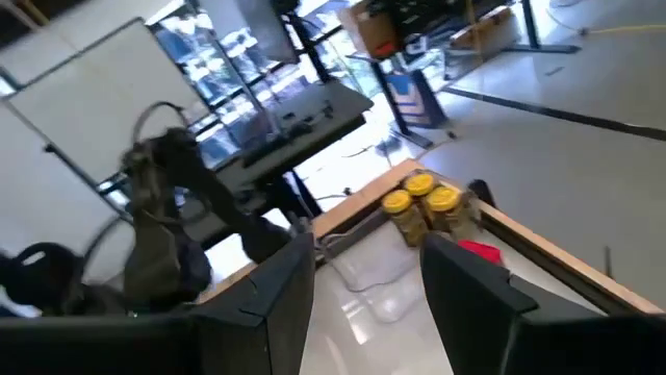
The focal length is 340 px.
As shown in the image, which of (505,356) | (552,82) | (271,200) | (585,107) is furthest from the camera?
(552,82)

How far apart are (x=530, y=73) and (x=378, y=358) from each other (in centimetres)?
295.4

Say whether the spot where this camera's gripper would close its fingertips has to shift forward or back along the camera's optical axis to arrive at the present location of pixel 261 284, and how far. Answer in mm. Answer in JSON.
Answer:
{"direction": "back", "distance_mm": 40}

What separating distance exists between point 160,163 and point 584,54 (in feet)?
10.389

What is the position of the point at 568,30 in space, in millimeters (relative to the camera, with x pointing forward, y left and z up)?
(3006, -2056, 1417)

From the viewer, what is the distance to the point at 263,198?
40.89 inches

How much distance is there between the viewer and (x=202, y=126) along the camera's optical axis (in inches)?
124.66

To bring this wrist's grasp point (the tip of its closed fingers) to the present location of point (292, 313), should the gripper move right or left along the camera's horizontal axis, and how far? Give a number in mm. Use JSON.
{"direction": "left", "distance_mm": 21}

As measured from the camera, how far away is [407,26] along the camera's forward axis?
2178mm

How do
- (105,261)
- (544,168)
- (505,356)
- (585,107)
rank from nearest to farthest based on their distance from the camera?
1. (505,356)
2. (544,168)
3. (585,107)
4. (105,261)

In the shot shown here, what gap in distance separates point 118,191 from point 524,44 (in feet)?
13.555

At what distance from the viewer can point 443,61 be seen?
3.589 meters

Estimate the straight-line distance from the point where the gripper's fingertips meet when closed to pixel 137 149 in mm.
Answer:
430

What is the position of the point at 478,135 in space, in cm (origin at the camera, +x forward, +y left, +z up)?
(240.8, -98.8, 37.5)

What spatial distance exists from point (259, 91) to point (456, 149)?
6.432 feet

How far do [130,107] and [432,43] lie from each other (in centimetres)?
299.0

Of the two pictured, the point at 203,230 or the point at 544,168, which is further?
the point at 544,168

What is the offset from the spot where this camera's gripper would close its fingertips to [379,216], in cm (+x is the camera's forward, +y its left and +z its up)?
(64.7, -7.7, -4.3)

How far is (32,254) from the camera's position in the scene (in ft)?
5.860

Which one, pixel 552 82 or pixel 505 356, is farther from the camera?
pixel 552 82

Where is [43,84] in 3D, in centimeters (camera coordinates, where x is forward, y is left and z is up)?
(268.4, 238.5, 83.1)

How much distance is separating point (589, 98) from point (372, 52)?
1433 mm

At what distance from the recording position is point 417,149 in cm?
265.5

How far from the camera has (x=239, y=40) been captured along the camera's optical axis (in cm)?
311.4

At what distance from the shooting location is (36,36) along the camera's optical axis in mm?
2671

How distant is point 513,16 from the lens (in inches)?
148.00

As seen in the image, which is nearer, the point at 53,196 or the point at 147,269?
the point at 147,269
